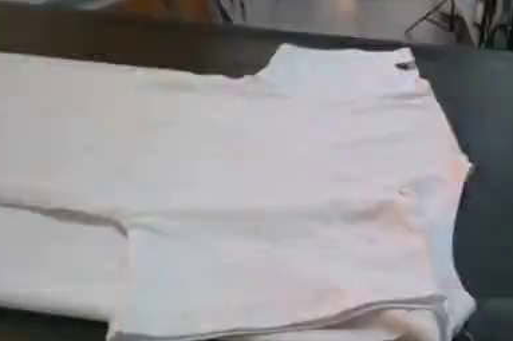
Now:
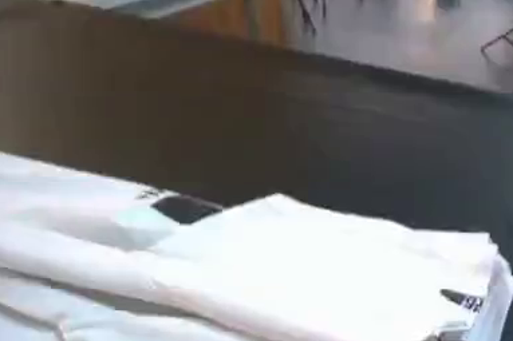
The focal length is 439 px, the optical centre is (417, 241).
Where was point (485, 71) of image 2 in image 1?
hidden
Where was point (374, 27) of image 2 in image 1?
[295, 18]
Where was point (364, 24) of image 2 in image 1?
[285, 16]
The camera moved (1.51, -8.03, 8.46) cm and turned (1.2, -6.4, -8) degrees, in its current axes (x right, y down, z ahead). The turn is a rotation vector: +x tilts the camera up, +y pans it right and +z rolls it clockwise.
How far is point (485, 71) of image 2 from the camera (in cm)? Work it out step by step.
Match in image 1: hidden, so can't triangulate
Depth: about 307.6 cm
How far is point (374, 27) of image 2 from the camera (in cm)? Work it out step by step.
Match in image 1: (295, 18)
Lens distortion: small
With the camera's turn undone = (295, 18) rotated by (-1.2, 6.4, 8) degrees = (378, 23)
Disparity in x = 378 - 374 = 4 px, too small to triangulate
Depth: about 353.8 cm
